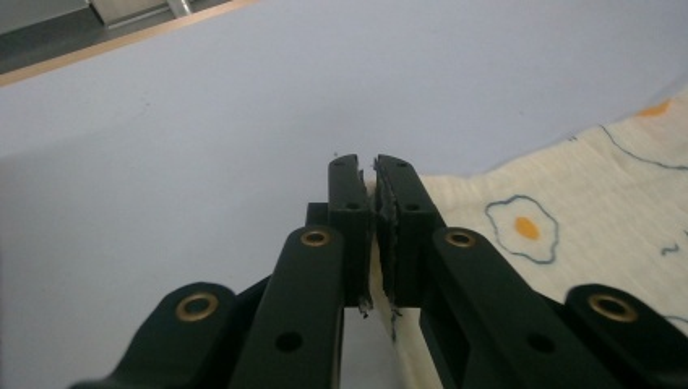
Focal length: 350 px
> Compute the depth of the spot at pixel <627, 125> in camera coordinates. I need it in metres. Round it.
~0.16 metres.
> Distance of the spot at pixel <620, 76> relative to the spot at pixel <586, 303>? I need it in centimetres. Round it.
~17 centimetres.
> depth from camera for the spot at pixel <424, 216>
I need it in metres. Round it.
~0.08 metres.
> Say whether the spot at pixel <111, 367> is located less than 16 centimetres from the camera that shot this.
Yes.
